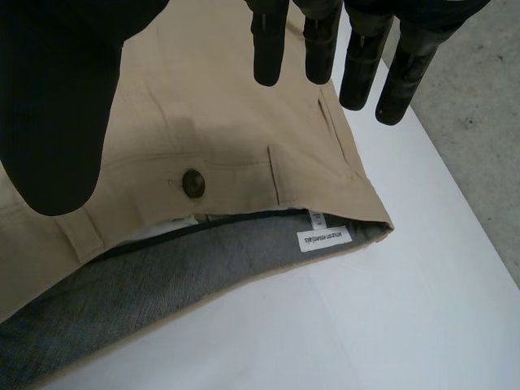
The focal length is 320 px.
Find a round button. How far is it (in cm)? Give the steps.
Position in the image: (193, 184)
Edges: (182, 183), (205, 183)
Apparent size = 205 - 182 = 23 px
Actual size ≈ 1.6 cm
Depth = focal length · actual size / apparent size = 320 · 1.6 / 23 = 22.3 cm
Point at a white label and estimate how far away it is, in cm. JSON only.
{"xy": [311, 240], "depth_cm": 27.2}
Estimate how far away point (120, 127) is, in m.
0.199
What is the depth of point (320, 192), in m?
0.292
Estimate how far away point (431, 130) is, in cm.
67.4
